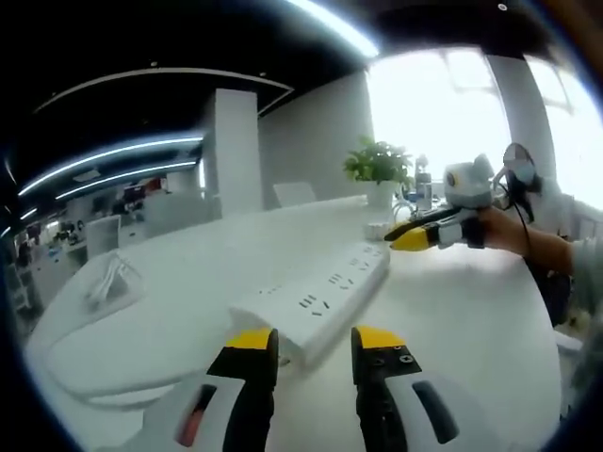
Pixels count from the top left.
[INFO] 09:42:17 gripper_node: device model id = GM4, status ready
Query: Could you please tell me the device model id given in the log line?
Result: GM4
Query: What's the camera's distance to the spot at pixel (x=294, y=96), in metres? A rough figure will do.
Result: Around 2.6 m
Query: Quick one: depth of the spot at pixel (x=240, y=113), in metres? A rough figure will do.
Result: Around 2.5 m
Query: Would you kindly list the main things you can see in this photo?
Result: White table, power strip, potted plant, yellow-tipped grippers, a person's arm, windows, ceiling lights
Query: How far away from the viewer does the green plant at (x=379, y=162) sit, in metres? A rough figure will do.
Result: Around 0.9 m
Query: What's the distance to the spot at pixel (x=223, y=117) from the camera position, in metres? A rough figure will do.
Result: Around 2.3 m
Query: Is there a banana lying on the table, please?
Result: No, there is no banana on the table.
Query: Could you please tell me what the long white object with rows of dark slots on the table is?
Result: A power strip
